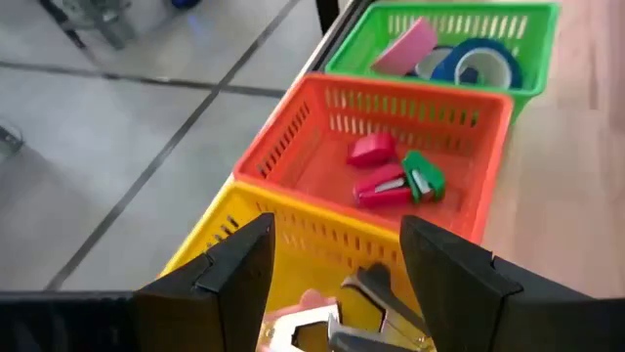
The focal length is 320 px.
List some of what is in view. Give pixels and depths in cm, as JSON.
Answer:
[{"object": "pink tape", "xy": [405, 46], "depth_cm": 26.9}, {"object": "blue tape", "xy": [479, 60], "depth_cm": 24.4}]

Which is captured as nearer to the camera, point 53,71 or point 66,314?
point 66,314

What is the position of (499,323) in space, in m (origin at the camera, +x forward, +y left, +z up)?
(0.062, -0.037, -0.028)

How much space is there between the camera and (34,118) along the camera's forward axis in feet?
7.360

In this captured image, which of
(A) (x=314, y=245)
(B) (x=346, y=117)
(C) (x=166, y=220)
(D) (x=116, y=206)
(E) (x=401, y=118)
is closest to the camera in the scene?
(A) (x=314, y=245)

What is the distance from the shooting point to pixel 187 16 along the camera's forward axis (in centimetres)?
283.0

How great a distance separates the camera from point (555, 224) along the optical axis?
200 millimetres

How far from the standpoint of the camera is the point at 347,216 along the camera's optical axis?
173mm

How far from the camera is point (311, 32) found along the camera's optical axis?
2.087 meters

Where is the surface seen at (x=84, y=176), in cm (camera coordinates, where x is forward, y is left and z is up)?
(172.2, 126.7, 1.5)

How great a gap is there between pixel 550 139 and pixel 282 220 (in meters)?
0.211

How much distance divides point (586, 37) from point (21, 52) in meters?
4.190

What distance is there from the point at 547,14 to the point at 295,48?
6.331 feet

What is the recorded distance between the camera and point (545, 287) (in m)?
0.061

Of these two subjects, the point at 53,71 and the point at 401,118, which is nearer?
the point at 401,118

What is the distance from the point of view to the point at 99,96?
2.252 m

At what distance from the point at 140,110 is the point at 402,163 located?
7.112 ft

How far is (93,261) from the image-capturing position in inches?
52.41
